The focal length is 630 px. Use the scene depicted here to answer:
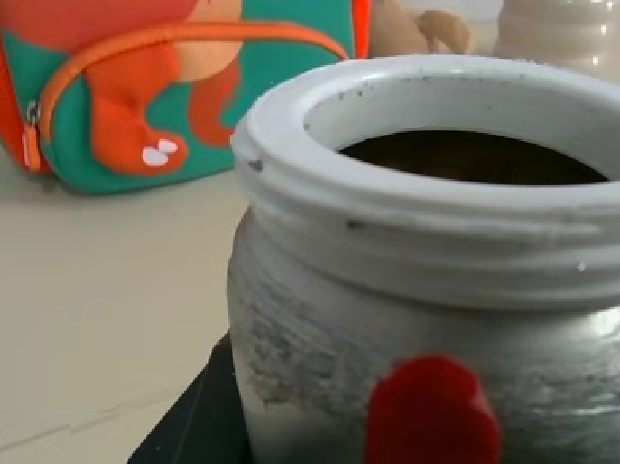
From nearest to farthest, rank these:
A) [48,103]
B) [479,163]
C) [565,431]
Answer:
[565,431]
[479,163]
[48,103]

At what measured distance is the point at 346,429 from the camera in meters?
0.054

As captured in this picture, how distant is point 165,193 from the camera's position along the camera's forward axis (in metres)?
0.427

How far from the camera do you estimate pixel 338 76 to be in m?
0.066

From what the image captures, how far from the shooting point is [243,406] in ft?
0.208

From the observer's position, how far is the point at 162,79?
15.63 inches

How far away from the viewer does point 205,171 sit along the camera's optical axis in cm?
42.5

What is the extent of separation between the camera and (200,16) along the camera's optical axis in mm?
405

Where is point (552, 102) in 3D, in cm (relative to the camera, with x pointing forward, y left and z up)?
(6.5, -2.5, 1.4)

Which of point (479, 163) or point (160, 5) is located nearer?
point (479, 163)

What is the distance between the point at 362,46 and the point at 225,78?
0.124 m

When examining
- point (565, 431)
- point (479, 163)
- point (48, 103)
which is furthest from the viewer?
point (48, 103)

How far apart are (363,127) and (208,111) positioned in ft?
1.176

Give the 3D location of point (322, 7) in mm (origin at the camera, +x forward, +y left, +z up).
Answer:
(444, -10, 153)

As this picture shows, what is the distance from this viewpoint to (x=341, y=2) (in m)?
0.453

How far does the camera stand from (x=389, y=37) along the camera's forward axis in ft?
1.694

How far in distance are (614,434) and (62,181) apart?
438 millimetres

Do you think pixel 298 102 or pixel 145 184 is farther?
pixel 145 184

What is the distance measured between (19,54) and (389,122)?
1.209 feet

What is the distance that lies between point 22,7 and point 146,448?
1.210 feet

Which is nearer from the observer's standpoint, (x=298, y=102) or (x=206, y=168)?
(x=298, y=102)

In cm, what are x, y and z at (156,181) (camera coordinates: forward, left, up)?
(41.3, 9.6, 3.1)
